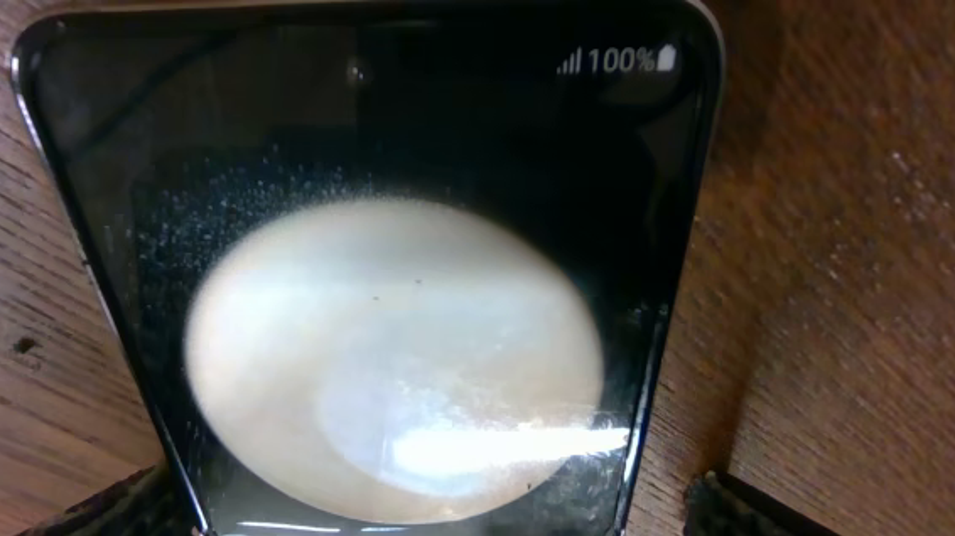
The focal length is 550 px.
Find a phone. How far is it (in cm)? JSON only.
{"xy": [517, 112], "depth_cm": 5.8}
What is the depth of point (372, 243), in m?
0.065
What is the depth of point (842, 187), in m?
0.068
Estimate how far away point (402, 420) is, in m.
0.078
